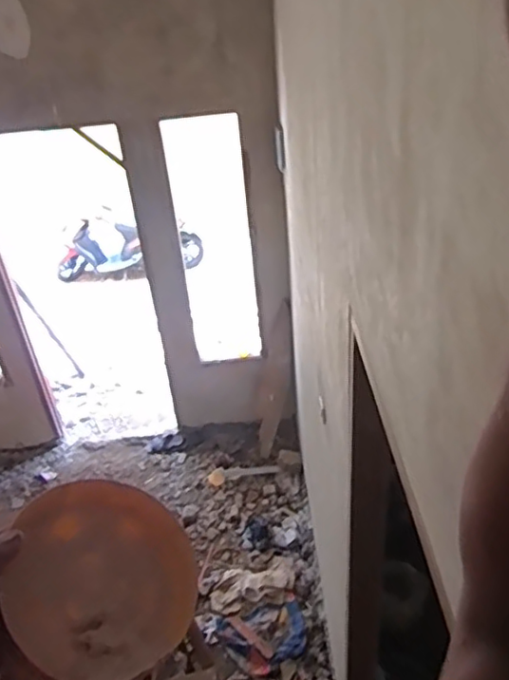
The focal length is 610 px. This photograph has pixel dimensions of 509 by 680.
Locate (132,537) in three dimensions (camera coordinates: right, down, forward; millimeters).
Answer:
(-114, 184, 572)

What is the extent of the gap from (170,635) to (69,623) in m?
0.087

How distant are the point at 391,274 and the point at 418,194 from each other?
0.692 ft

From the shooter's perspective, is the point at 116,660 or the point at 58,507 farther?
the point at 58,507

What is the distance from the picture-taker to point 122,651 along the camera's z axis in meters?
0.511

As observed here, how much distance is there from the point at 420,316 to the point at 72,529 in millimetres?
510

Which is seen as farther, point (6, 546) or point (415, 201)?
point (415, 201)

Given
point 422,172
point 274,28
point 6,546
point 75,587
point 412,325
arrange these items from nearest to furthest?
point 6,546 < point 75,587 < point 422,172 < point 412,325 < point 274,28

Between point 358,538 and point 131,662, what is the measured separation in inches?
50.34

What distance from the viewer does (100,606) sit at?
0.539 metres

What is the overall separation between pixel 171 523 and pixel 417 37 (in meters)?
0.616

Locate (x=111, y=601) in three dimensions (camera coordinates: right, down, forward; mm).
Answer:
(-127, 233, 544)

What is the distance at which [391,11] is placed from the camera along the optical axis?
82.2 centimetres

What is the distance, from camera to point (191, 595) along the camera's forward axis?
1.822ft

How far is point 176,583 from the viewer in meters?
0.558

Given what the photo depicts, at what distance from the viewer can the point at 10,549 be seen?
476 millimetres

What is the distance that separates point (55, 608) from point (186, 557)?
120 millimetres

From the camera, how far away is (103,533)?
1.861ft

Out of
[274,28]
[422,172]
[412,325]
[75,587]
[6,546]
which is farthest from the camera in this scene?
[274,28]

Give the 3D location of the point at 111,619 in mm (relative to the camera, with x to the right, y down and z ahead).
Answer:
(-125, 245, 535)

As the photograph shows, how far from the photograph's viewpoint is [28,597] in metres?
0.521

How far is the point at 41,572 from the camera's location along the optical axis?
1.760 ft

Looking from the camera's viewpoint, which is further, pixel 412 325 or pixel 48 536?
pixel 412 325
